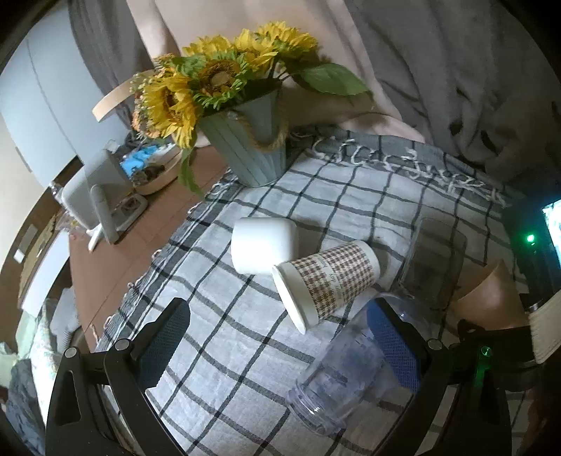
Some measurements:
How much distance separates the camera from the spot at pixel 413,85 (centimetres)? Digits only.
23.6

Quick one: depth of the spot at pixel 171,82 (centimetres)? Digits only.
15.3

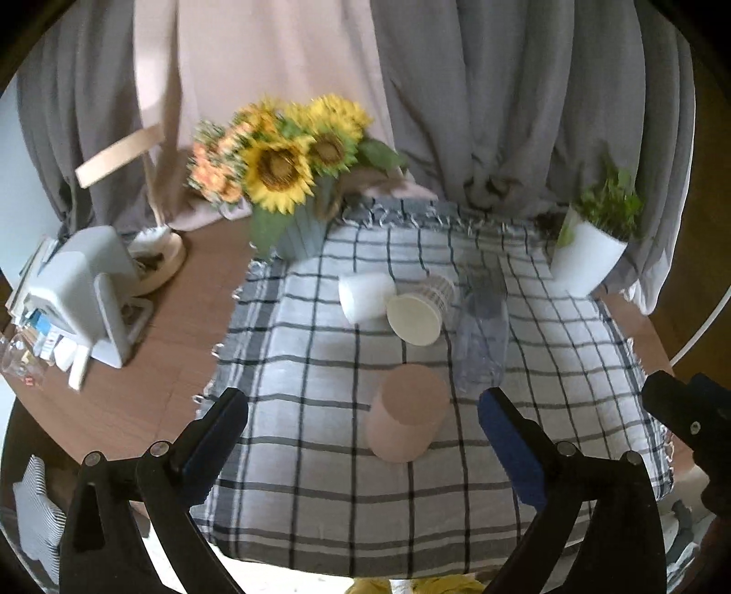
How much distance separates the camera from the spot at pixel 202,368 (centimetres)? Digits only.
33.3

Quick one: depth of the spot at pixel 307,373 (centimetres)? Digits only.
33.2

